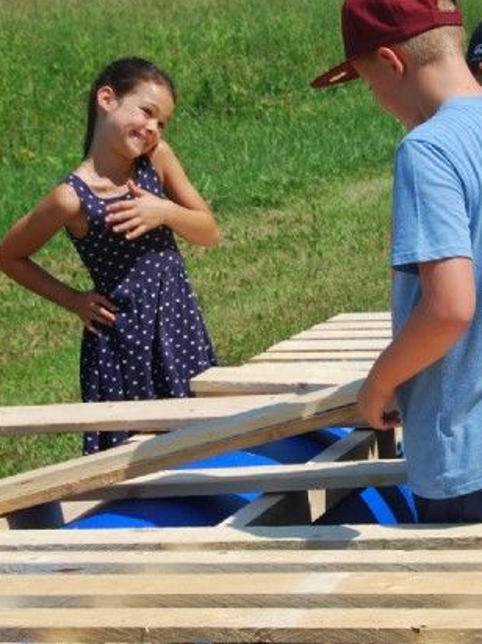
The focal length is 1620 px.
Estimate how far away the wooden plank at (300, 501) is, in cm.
373.8
